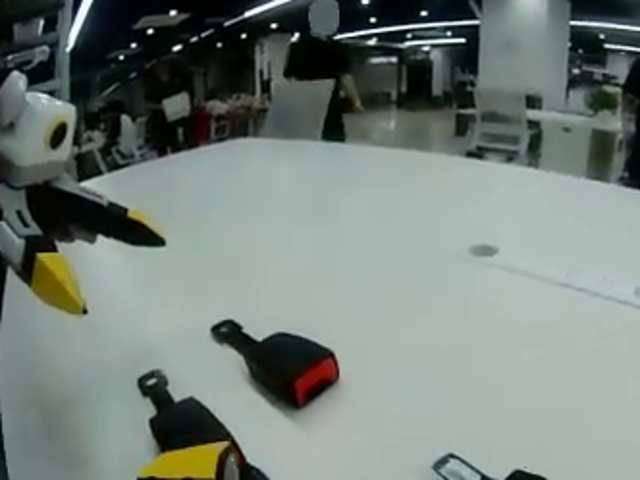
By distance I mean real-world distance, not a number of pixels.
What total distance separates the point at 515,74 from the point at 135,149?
4840mm

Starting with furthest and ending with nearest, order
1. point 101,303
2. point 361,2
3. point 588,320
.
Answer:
point 361,2 → point 101,303 → point 588,320

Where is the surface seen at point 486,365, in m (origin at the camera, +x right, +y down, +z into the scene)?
(0.138, 0.107, 0.312)

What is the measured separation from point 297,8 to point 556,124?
4563 millimetres

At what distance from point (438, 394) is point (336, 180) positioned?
30.57 inches

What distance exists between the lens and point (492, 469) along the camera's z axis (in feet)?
0.698

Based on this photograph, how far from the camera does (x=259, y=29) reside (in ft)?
19.851

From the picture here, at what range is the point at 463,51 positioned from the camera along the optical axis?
5.302 metres

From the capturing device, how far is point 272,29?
603.9cm

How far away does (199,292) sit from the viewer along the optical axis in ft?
1.665

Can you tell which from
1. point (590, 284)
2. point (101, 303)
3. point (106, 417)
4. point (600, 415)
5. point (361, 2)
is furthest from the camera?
point (361, 2)

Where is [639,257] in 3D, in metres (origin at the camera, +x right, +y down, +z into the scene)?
(0.465, 0.017, 0.469)

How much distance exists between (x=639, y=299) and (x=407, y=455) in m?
0.350

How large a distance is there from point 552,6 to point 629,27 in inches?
45.42

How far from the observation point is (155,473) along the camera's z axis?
0.287 ft

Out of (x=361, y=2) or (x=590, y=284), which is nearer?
(x=590, y=284)

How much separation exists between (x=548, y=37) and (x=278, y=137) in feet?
13.642

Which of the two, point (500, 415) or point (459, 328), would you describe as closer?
point (500, 415)

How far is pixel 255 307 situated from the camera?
456mm

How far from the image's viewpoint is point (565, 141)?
9.856ft

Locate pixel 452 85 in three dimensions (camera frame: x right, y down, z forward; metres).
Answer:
(1.771, -2.264, 5.375)

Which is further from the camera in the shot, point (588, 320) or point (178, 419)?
point (588, 320)

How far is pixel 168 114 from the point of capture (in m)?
4.817
